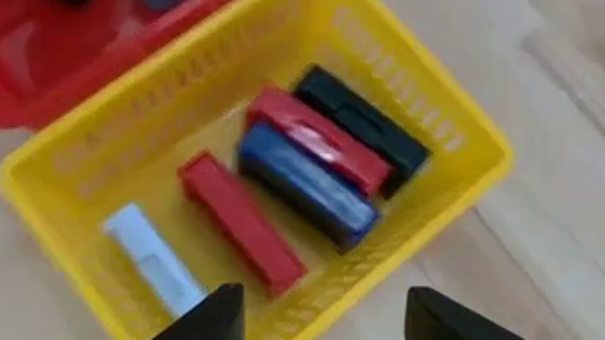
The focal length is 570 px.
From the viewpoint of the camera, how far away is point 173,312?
0.666 ft

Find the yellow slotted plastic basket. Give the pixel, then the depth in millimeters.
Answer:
[448,173], 236 millimeters

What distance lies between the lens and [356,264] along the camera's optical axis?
0.222m

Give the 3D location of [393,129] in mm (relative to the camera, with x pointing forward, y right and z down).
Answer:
(235, 36, -16)

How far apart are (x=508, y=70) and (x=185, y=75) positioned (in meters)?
0.165

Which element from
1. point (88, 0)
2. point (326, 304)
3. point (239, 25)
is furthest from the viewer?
point (88, 0)

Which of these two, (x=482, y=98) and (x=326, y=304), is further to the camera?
(x=482, y=98)

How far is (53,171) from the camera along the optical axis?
20.5 cm

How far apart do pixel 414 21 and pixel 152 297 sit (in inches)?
7.30

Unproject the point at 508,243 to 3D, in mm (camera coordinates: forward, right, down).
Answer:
(266, 95, 34)

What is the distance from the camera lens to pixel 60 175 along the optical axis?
0.210m

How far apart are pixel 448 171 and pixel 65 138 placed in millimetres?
149

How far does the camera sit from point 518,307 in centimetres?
25.7

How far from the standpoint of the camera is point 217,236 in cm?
24.5

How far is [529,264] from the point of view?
26.4 centimetres

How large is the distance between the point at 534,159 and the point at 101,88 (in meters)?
0.200

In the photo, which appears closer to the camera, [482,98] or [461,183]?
[461,183]

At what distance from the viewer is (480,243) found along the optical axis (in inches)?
10.38
